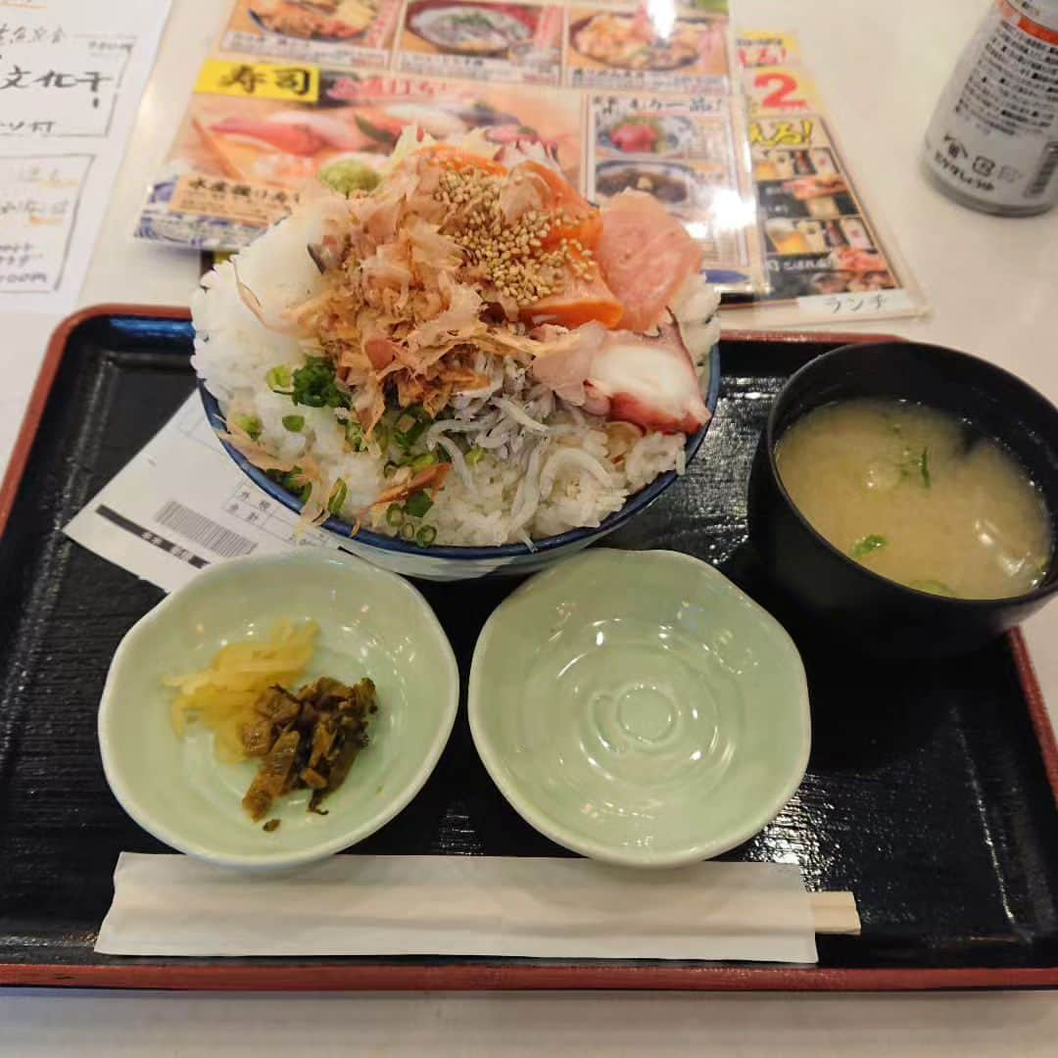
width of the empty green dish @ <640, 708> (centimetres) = 9.5
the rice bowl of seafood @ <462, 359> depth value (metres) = 0.360
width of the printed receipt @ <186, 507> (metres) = 0.087
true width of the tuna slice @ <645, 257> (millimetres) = 32
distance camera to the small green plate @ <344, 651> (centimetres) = 39.6
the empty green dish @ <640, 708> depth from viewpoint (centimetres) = 39.1
